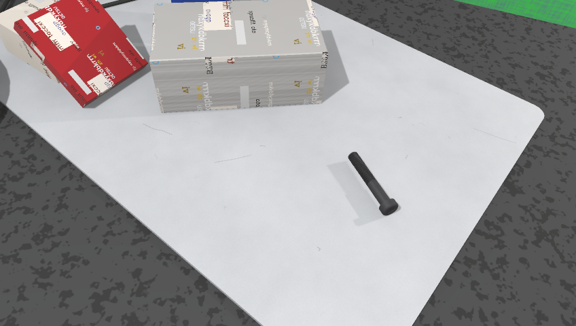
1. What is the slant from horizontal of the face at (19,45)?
90 deg.
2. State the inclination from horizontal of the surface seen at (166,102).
90 deg.
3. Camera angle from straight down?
40 deg.
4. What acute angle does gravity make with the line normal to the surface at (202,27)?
0 deg.
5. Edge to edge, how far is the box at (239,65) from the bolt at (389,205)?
6 centimeters.
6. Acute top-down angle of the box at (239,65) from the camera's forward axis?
79 deg.
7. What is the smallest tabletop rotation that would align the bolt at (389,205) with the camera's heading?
27 deg.
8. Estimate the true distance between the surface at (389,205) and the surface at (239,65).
15 centimeters.
